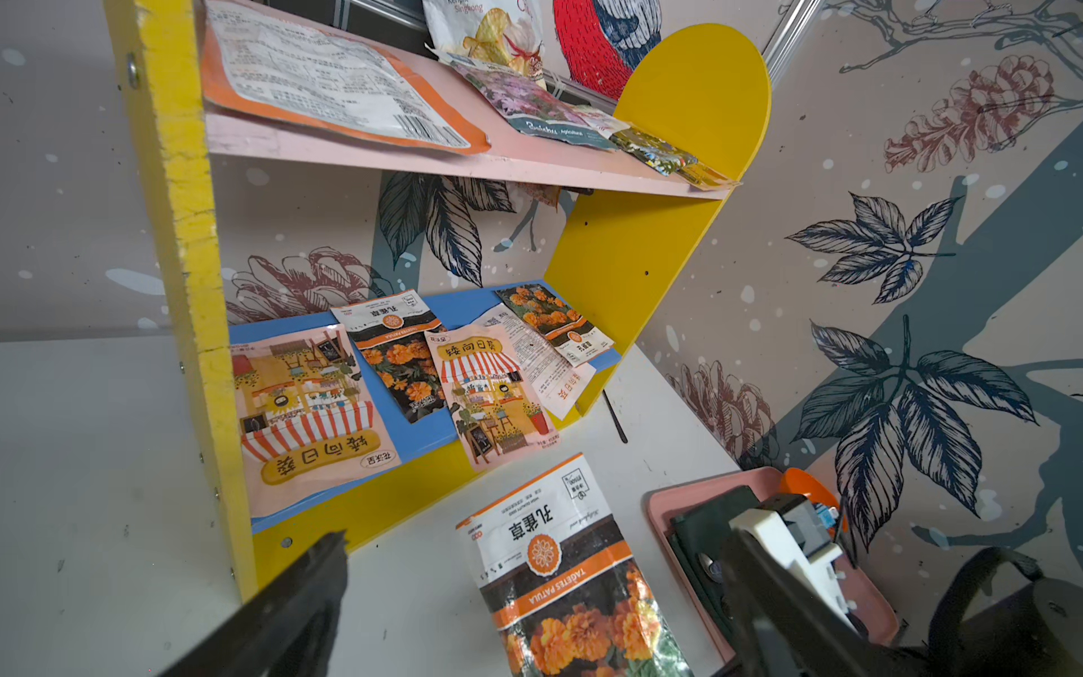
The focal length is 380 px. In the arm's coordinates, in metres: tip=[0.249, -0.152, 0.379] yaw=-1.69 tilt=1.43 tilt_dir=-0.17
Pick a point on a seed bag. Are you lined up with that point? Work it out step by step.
Seed bag: pixel (562, 562)
Where the gripper would land if lowered straight down: below the image
Gap right in the image ≈ 0.076 m
Gap up in the image ≈ 0.075 m
Image right, in the arm's axes = (cos(yaw), sin(yaw)) = (cos(-1.69), sin(-1.69)) = (-0.119, -0.993)
Image up, in the arm's axes = (-sin(yaw), cos(yaw)) = (0.993, -0.119)
Move = gap right * image right + gap up * image up = 0.076 * (-0.119, -0.993) + 0.075 * (0.993, -0.119) = (0.065, -0.084) m
Target = tip + move = (0.249, -0.152) + (0.065, -0.084) = (0.314, -0.236) m
Distance to move = sqrt(0.065^2 + (-0.084)^2) = 0.106 m
Lined up (within 0.02 m)? 0.106 >= 0.02, so no
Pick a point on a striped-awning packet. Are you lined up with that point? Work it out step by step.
Striped-awning packet: pixel (310, 422)
Where the gripper would land if lowered straight down: below the image
Gap right in the image ≈ -0.127 m
Gap up in the image ≈ 0.178 m
Image right, in the arm's axes = (cos(yaw), sin(yaw)) = (cos(-1.69), sin(-1.69)) = (-0.119, -0.993)
Image up, in the arm's axes = (-sin(yaw), cos(yaw)) = (0.993, -0.119)
Move = gap right * image right + gap up * image up = -0.127 * (-0.119, -0.993) + 0.178 * (0.993, -0.119) = (0.192, 0.105) m
Target = tip + move = (0.249, -0.152) + (0.192, 0.105) = (0.441, -0.047) m
Distance to move = sqrt(0.192^2 + 0.105^2) = 0.219 m
Lined up (within 0.02 m)? 0.219 >= 0.02, so no
